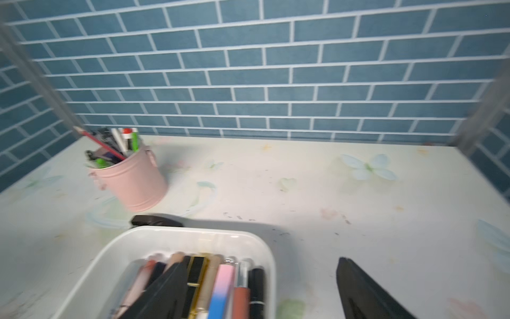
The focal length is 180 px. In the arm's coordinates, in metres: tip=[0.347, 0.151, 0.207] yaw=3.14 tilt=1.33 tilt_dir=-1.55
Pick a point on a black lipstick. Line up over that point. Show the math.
Black lipstick: pixel (256, 287)
Where the gripper would land: below the picture
Gap right in the picture ≈ -0.019 m
Gap up in the picture ≈ 0.044 m
Picture right, in the arm's axes = (cos(yaw), sin(yaw)) = (cos(3.14), sin(3.14)) = (-1.000, 0.002)
Picture up, in the arm's axes = (-sin(yaw), cos(yaw)) = (-0.002, -1.000)
Move = gap right · picture right + gap up · picture up = -0.019 · (-1.000, 0.002) + 0.044 · (-0.002, -1.000) = (0.019, -0.044) m
New position = tip + move = (0.347, 0.151) + (0.019, -0.044) = (0.366, 0.107) m
Distance to move = √(0.019² + (-0.044)²) = 0.048 m
Already lined up (within 0.02 m)? 0.048 ≥ 0.02, so no
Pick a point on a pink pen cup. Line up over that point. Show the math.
Pink pen cup: pixel (132, 182)
Where the gripper would land: below the picture
Gap right in the picture ≈ -0.255 m
Gap up in the picture ≈ 0.201 m
Picture right, in the arm's axes = (cos(yaw), sin(yaw)) = (cos(3.14), sin(3.14)) = (-1.000, 0.002)
Picture up, in the arm's axes = (-sin(yaw), cos(yaw)) = (-0.002, -1.000)
Move = gap right · picture right + gap up · picture up = -0.255 · (-1.000, 0.002) + 0.201 · (-0.002, -1.000) = (0.255, -0.202) m
New position = tip + move = (0.347, 0.151) + (0.255, -0.202) = (0.602, -0.051) m
Distance to move = √(0.255² + (-0.202)²) = 0.325 m
Already lined up (within 0.02 m)? 0.325 ≥ 0.02, so no
